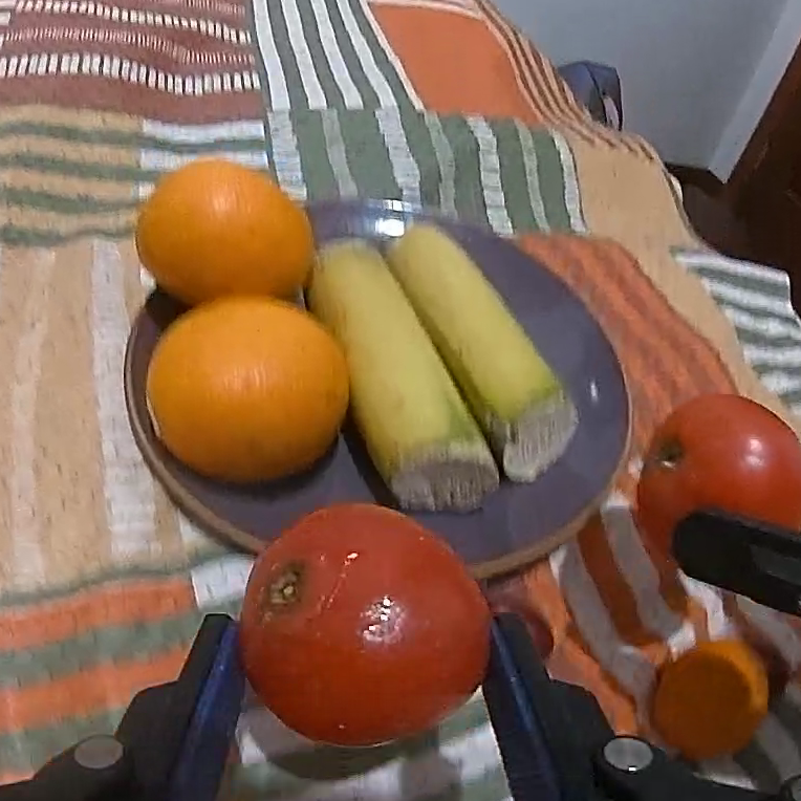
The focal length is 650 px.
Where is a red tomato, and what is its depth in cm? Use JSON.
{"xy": [366, 625], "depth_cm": 10.0}
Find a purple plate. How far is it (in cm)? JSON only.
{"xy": [586, 379], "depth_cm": 24.8}
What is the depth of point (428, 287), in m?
0.240
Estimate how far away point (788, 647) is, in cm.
19.6
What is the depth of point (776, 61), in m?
1.438
